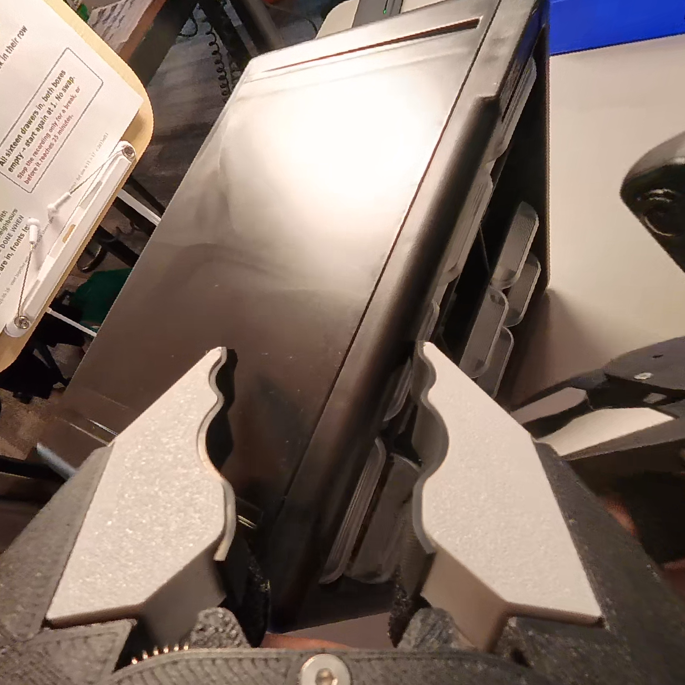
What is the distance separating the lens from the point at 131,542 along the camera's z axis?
0.066 meters

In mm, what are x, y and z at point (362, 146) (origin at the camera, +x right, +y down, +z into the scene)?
(7, -76, 184)

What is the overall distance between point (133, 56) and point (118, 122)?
59.03 inches

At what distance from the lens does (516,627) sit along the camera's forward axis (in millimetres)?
56

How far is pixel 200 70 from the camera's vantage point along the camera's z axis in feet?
10.160

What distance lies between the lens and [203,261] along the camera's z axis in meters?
0.197

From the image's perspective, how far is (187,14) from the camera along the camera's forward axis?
5.794ft

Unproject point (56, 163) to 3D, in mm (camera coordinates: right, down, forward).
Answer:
(-261, -157, 398)

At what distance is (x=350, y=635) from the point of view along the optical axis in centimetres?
28.7

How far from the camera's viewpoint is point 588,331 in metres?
0.329

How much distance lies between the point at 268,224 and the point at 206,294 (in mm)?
40

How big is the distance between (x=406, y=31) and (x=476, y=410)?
183mm

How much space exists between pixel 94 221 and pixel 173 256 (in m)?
0.273

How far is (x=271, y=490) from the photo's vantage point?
5.03 inches

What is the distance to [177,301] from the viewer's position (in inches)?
7.58

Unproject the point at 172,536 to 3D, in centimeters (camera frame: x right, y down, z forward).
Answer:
(-2.9, 3.4, 6.7)
